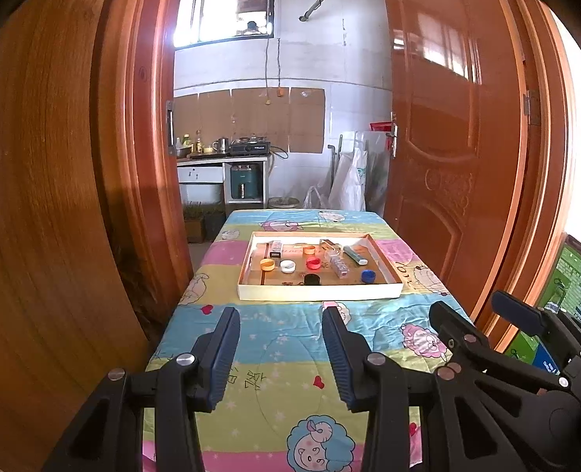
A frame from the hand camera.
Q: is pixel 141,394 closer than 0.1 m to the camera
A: Yes
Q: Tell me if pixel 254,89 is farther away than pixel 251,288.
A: Yes
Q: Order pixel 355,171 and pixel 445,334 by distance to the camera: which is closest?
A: Pixel 445,334
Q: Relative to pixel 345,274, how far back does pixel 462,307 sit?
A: 0.171 m
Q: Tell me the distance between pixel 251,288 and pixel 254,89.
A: 2.206 m
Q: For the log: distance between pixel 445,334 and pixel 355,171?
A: 1.606 m
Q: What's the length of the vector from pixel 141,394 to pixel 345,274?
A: 0.442 m
